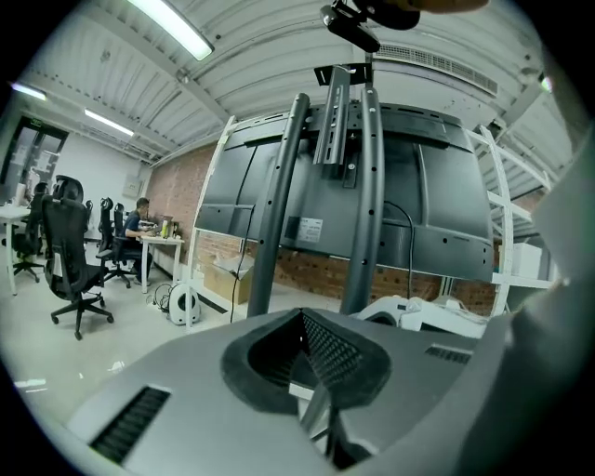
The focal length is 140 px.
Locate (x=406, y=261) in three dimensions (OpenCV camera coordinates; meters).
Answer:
(0.257, 0.053, 0.282)

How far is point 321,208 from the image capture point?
35.5cm

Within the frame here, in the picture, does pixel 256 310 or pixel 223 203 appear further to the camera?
pixel 223 203

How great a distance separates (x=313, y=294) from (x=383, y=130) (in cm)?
120.3

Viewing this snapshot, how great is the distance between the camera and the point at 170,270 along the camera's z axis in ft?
6.489

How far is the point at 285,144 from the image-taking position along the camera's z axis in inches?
12.50

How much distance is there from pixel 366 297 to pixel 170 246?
3026 millimetres

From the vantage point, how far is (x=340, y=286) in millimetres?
1185

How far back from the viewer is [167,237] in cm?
159.1

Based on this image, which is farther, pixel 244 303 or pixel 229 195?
pixel 244 303

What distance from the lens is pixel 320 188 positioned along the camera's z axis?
1.203 feet

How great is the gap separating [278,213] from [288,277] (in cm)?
112.6

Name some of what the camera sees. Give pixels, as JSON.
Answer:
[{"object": "person", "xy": [135, 222]}]

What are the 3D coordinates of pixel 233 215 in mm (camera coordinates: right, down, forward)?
(-227, -86, 473)

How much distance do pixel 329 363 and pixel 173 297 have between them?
1597mm

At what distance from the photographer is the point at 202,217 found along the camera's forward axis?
54.5 cm

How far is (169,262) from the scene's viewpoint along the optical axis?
79.03 inches

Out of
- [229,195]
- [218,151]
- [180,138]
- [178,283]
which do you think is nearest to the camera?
[229,195]
